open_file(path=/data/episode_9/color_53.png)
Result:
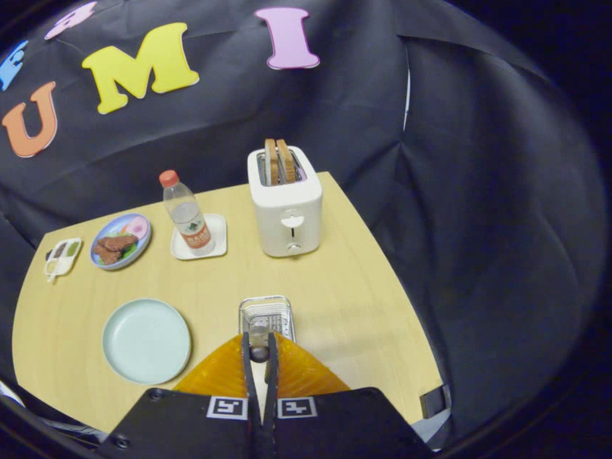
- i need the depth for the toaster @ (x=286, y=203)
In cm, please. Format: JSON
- {"estimate_cm": 36.7}
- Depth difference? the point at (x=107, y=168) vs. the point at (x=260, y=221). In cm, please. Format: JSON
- {"estimate_cm": 14.9}
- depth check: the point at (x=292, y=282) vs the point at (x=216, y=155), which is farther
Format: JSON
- {"estimate": "point at (x=216, y=155)"}
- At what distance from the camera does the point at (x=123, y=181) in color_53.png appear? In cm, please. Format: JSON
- {"estimate_cm": 61.2}
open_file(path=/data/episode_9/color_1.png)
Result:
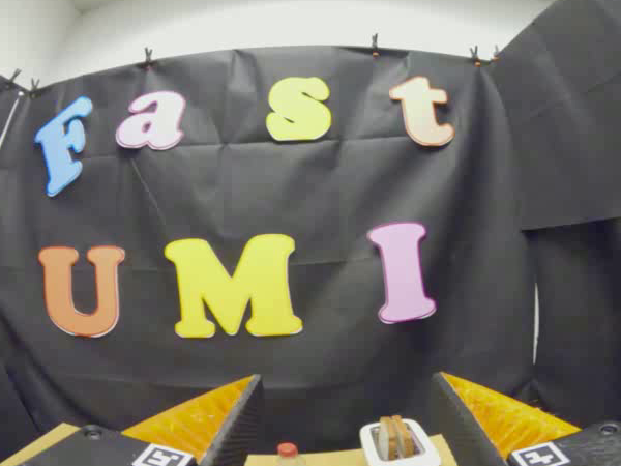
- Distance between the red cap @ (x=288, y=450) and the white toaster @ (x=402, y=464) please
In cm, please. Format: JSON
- {"estimate_cm": 19.2}
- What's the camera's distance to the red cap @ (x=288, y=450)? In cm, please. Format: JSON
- {"estimate_cm": 43.2}
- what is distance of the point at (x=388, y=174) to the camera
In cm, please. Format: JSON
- {"estimate_cm": 95.2}
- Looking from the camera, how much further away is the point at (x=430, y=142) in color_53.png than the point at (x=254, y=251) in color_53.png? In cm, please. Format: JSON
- {"estimate_cm": 14.2}
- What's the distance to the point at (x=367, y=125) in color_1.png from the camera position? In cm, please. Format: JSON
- {"estimate_cm": 98.3}
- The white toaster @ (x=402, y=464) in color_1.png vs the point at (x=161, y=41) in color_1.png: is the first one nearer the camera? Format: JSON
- {"estimate": true}
